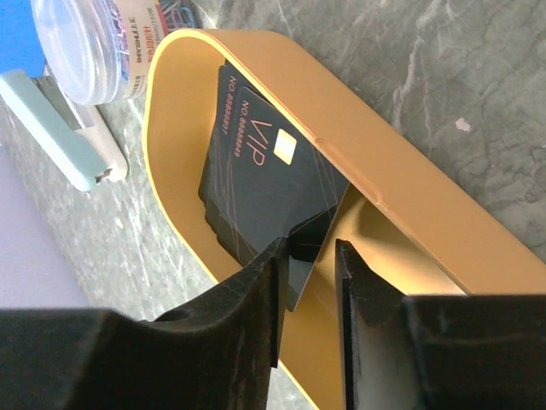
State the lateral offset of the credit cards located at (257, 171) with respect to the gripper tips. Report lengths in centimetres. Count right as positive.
-2
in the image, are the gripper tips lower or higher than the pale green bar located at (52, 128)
lower
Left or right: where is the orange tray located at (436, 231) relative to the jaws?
right
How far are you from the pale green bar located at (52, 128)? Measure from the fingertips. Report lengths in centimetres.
25
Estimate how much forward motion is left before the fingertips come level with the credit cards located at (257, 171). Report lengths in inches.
1
